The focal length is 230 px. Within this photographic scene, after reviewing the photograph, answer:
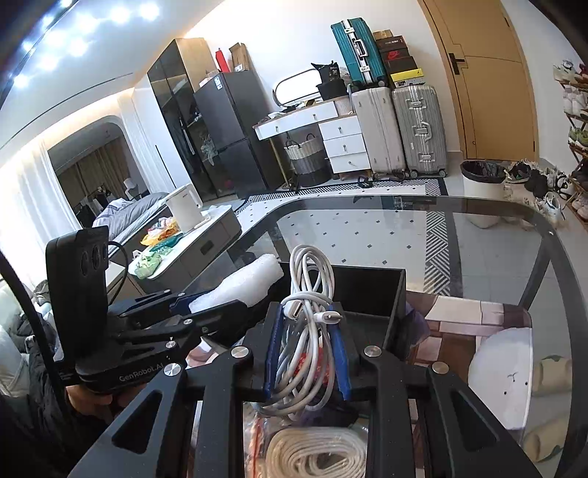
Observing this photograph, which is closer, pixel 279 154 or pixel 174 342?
pixel 174 342

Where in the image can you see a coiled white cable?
(312, 294)

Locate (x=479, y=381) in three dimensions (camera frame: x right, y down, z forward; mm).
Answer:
(162, 118, 137)

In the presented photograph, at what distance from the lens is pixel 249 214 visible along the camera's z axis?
6.660ft

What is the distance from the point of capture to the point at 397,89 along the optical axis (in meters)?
1.226

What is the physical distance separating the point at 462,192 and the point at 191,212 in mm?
1665

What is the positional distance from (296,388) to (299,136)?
2429 mm

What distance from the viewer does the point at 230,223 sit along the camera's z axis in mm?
1139

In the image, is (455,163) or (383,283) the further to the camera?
(455,163)

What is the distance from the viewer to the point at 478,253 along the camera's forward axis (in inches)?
10.67

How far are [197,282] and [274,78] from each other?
2379 millimetres

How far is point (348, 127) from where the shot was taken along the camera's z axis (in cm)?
159.2

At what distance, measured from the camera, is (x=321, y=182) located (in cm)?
207.5

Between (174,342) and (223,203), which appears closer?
(174,342)

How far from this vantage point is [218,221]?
42.40 inches

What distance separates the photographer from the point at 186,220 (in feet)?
3.486

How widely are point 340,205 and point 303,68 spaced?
2049mm

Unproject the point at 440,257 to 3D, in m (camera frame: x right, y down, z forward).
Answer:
(0.201, 0.004, 0.295)
